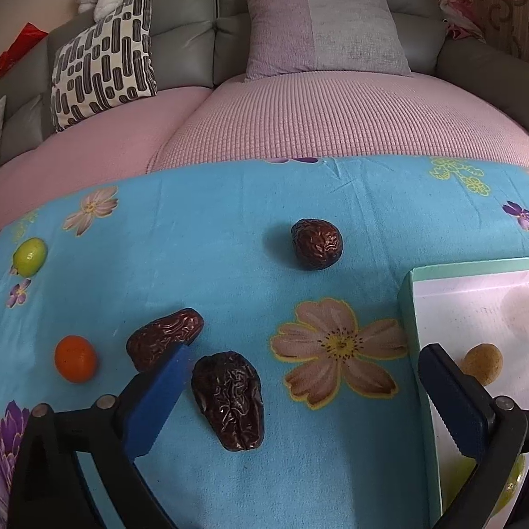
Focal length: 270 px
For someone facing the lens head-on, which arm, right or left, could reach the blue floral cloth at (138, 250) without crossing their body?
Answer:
right
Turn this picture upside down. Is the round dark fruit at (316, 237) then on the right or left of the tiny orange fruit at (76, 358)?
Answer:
left
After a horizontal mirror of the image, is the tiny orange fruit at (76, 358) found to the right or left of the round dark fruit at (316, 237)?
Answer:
right
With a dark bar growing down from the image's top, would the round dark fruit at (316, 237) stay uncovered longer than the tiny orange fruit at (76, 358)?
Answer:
no
